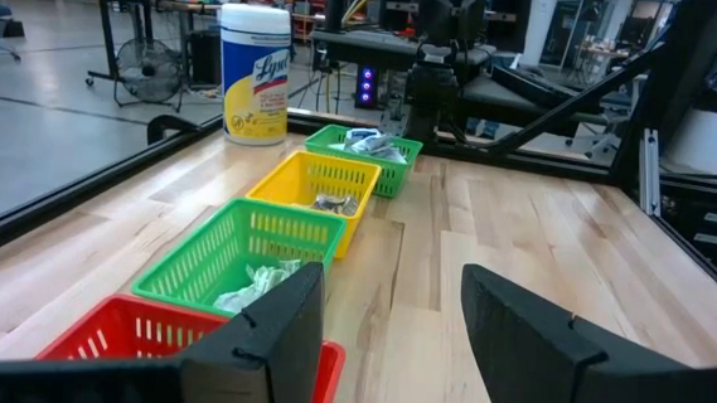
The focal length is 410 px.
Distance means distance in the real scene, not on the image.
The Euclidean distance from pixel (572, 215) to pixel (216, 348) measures 64.4 cm.
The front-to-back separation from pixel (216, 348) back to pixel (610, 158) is 71.4 cm.
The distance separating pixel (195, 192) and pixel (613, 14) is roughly 387.0 cm.
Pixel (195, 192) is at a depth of 54.3 cm.
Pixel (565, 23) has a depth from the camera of 346.3 cm.
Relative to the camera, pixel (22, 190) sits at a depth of 182.9 cm.
